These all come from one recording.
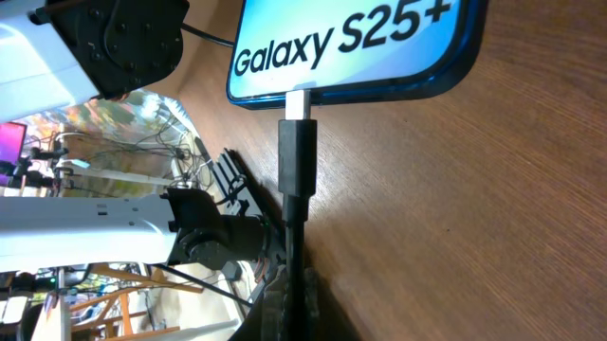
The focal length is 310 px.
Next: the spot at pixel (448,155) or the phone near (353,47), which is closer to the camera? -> The phone near (353,47).
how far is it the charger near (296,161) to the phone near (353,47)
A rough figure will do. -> 36 millimetres.
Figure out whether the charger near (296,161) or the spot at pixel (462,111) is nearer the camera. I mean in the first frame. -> The charger near (296,161).
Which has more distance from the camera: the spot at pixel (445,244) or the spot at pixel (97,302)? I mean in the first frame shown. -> The spot at pixel (97,302).
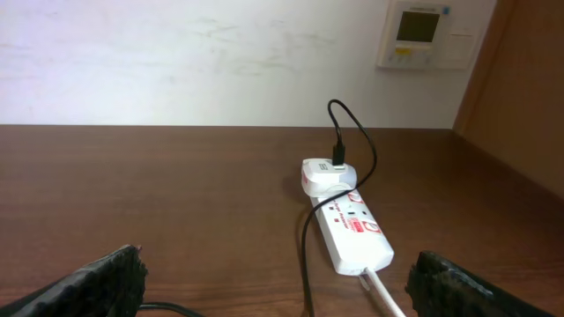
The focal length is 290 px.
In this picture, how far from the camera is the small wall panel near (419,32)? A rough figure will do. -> 564 millimetres.
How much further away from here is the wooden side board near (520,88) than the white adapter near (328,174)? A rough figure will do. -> 174 millimetres.
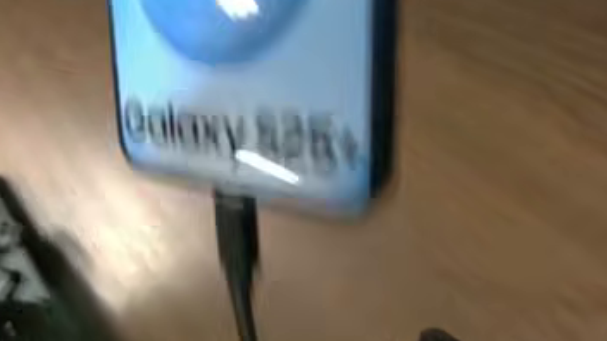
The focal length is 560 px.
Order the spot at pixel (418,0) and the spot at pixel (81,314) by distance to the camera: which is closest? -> The spot at pixel (418,0).
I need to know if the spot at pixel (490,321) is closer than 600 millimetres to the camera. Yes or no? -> Yes.
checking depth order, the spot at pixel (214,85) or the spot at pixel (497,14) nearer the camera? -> The spot at pixel (214,85).
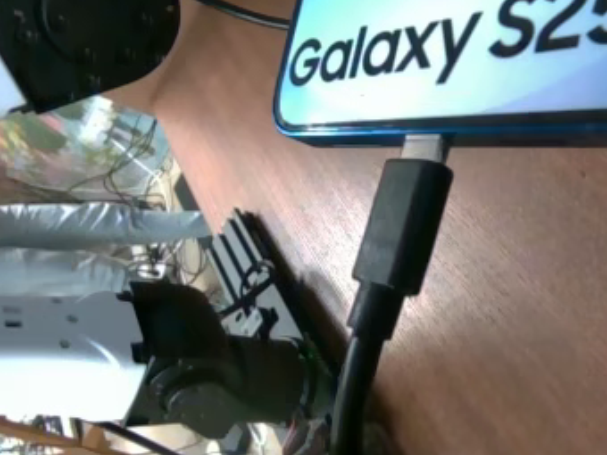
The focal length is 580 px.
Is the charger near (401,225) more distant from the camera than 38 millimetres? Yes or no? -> Yes.
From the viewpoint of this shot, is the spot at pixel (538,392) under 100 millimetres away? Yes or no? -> No.
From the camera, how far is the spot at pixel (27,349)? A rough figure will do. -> 302 millimetres.
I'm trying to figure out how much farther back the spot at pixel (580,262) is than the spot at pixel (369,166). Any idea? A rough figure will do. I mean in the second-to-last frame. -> 190 millimetres.
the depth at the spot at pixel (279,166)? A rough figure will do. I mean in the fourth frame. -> 583 millimetres.
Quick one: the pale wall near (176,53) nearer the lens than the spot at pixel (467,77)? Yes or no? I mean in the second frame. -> Yes.
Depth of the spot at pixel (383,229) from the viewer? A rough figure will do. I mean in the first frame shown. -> 346 millimetres.
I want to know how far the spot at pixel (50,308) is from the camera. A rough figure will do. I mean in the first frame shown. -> 1340 millimetres.
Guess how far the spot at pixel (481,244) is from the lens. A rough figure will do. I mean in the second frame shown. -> 356 millimetres.
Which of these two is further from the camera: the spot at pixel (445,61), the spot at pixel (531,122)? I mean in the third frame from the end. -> The spot at pixel (445,61).
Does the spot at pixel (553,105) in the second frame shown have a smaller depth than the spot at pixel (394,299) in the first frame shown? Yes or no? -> No.
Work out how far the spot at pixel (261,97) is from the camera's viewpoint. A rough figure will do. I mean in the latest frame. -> 642 millimetres.
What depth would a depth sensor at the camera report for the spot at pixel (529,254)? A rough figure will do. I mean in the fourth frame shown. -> 352 millimetres.
